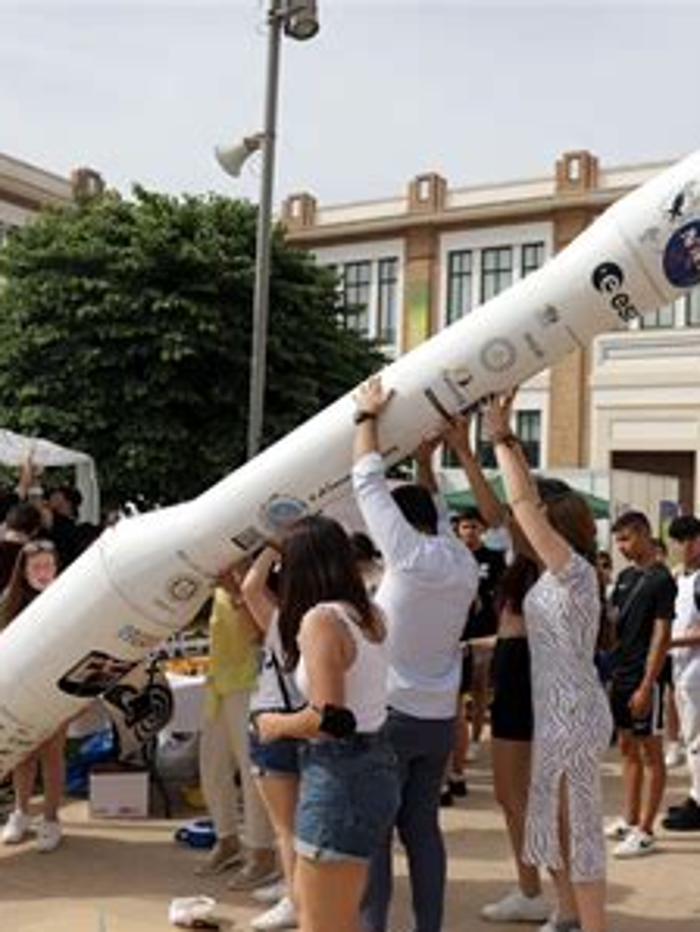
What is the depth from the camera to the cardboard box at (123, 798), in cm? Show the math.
Edge pixels: (88, 795), (150, 795)
Physical size across the view ~ 37.3 cm
Size in pixels = 150 - 88 = 62 px
Focal length ~ 1120 px
Distance = focal length * physical size / size in pixels = 1120 * 37.3 / 62 = 673.8 cm
